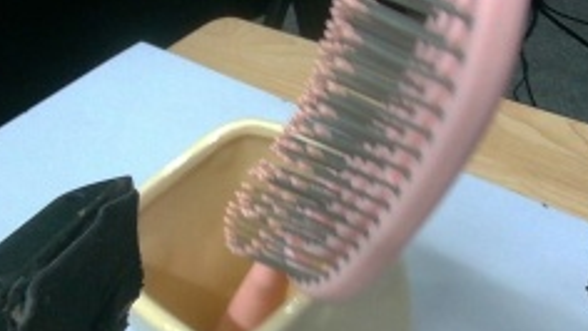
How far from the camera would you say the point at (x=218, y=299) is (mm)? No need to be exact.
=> 223 mm
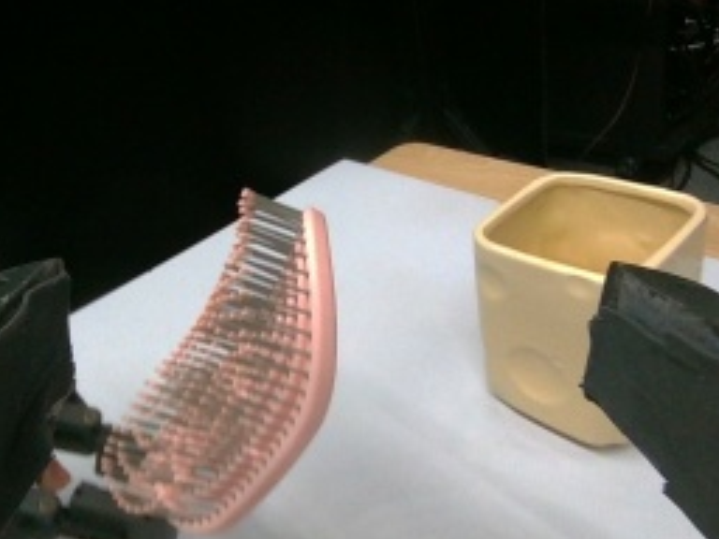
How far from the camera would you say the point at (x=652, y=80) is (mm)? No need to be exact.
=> 1544 mm
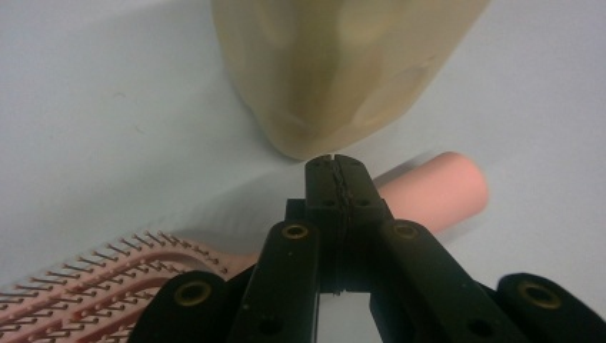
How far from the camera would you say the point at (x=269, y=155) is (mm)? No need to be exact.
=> 151 mm
